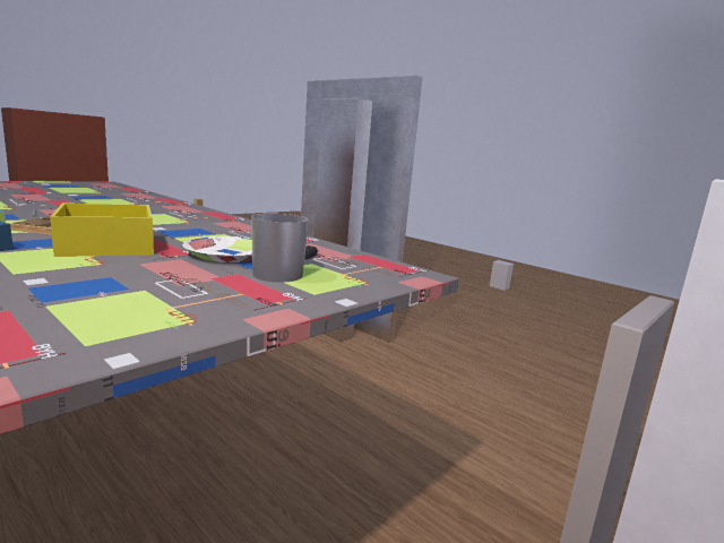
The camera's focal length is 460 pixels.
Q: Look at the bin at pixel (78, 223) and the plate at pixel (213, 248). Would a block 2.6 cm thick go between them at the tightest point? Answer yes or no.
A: yes
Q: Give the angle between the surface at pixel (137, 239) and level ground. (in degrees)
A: 90 deg
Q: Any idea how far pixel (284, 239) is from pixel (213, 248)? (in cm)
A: 27.3 cm
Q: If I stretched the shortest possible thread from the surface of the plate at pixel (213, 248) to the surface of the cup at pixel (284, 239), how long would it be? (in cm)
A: 3.7 cm
